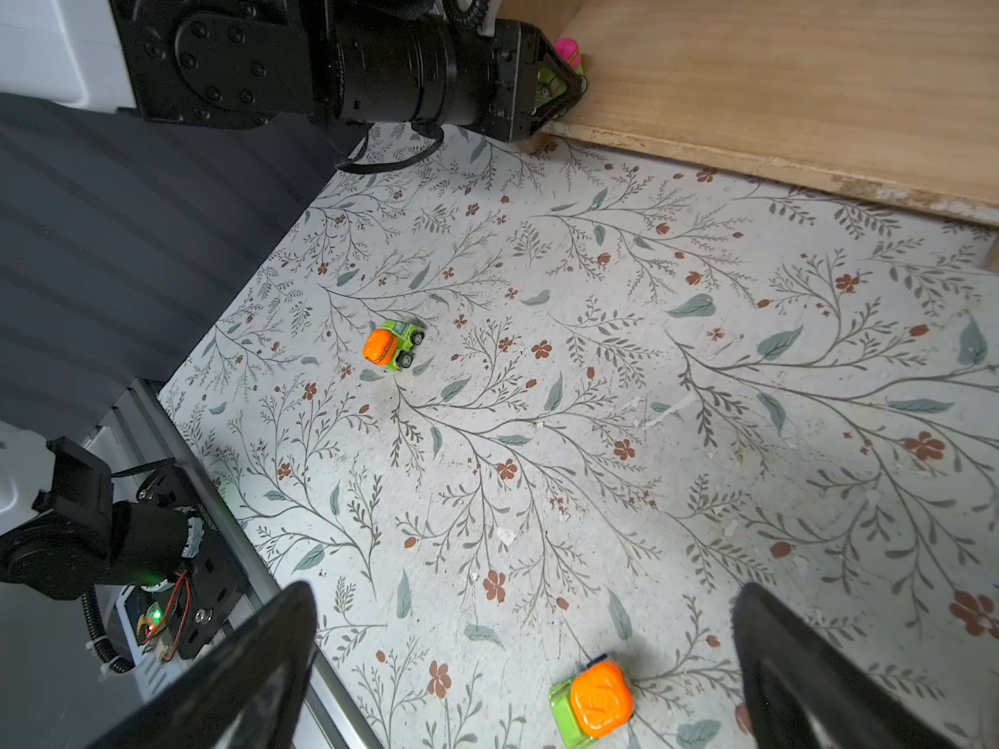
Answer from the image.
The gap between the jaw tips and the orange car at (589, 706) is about 163 mm.
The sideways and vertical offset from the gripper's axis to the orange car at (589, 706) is 34 mm right and 150 mm down.
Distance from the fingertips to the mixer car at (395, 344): 320 mm.
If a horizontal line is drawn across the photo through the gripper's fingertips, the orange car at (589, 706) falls below it.
